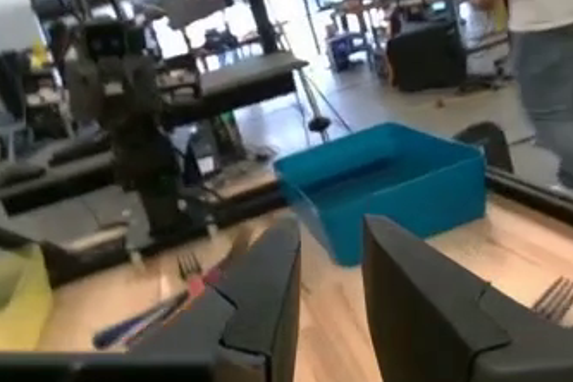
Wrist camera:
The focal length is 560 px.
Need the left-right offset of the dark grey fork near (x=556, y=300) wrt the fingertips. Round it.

Right 19 cm

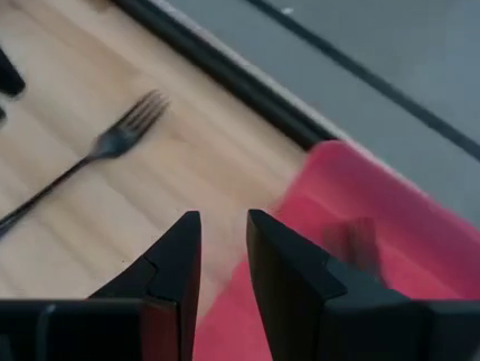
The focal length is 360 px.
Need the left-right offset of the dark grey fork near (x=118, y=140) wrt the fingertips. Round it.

Left 7 cm

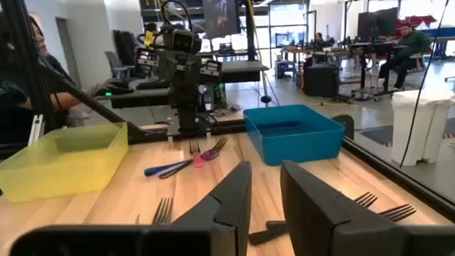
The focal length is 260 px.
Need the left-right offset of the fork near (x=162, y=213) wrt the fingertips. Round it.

Left 14 cm

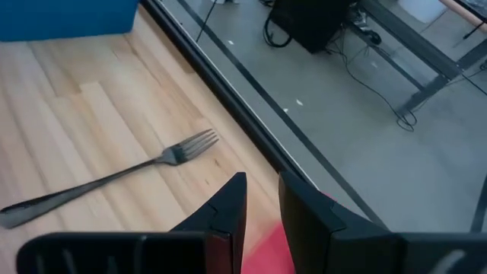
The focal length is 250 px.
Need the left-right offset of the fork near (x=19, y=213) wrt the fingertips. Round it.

Left 20 cm

